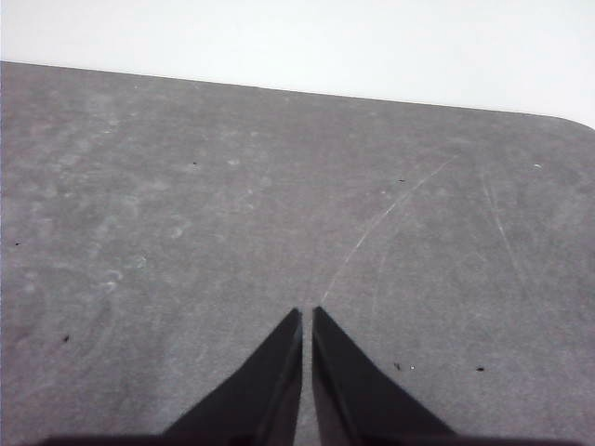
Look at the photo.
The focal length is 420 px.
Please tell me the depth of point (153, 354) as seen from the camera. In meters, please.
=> 0.245 m
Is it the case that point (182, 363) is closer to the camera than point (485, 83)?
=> yes
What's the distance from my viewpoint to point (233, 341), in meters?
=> 0.260 m
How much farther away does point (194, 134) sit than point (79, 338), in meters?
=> 0.260 m
